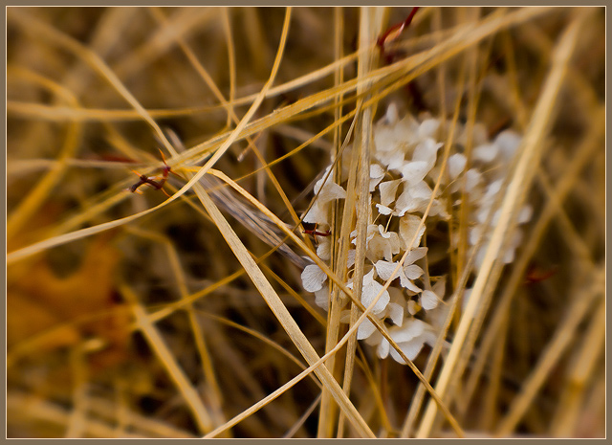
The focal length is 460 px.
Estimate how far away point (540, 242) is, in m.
0.285
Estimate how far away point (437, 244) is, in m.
0.254
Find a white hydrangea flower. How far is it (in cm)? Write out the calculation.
Pixel: (404, 226)
Endpoints: (362, 339), (460, 124)
Apparent size = sqrt((460 - 362)^2 + (339 - 124)^2) = 236 px
Real size ≈ 12.0 cm
Distance from the camera = focal length * real size / apparent size = 460 * 12.0 / 236 = 23.4 cm
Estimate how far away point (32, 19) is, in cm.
30.3
